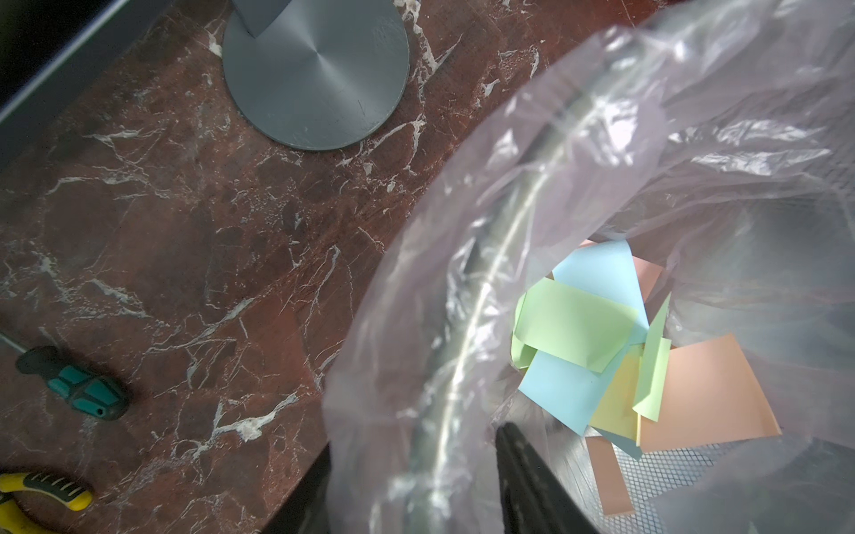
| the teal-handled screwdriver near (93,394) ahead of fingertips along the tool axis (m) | 0.133 |
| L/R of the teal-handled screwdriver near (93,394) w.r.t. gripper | left |
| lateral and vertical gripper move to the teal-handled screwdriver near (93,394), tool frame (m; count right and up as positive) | (-0.307, -0.135) |
